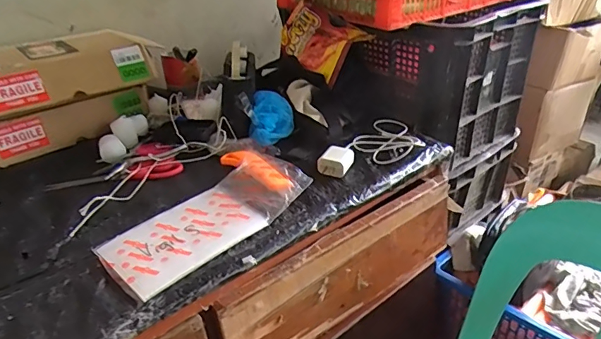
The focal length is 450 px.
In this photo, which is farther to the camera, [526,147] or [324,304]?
[526,147]

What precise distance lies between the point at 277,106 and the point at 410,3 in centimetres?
30.1

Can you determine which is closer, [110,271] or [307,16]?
[110,271]

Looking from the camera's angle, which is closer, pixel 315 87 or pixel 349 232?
pixel 349 232

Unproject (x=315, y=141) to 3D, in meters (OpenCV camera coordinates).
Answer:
(0.025, -0.045, 0.736)

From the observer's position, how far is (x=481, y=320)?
67.9 centimetres

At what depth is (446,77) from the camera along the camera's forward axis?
0.800 meters

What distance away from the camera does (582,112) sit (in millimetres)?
1614

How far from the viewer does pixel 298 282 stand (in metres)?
0.572

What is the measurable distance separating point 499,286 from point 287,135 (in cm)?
39.7

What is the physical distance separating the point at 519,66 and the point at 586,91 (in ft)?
2.748

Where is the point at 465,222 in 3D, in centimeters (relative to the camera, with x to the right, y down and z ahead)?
(37.9, 12.2, 103.5)

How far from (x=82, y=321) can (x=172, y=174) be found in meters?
0.285

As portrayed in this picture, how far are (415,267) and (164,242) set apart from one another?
15.69 inches

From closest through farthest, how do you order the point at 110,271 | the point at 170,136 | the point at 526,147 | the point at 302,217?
the point at 110,271
the point at 302,217
the point at 170,136
the point at 526,147

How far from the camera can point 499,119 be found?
0.981 m

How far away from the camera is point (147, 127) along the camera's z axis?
32.72 inches

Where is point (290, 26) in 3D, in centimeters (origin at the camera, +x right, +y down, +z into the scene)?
(-2.0, -28.3, 89.5)

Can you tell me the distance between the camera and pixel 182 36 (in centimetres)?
117.9

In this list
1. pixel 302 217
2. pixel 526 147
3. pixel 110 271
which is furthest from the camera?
pixel 526 147

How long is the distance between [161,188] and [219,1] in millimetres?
682

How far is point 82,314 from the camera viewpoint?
0.468 metres

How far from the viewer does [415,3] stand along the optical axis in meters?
0.804
